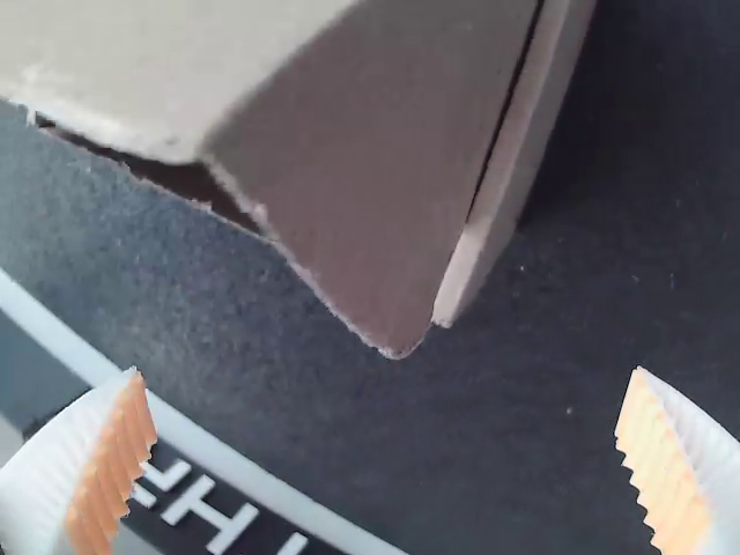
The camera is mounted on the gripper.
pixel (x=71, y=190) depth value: 13 in
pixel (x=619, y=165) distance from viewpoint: 8 in
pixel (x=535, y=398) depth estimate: 10 in
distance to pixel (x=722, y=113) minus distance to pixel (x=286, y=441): -5 in
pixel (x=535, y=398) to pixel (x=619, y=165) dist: 4 in
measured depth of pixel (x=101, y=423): 4 in
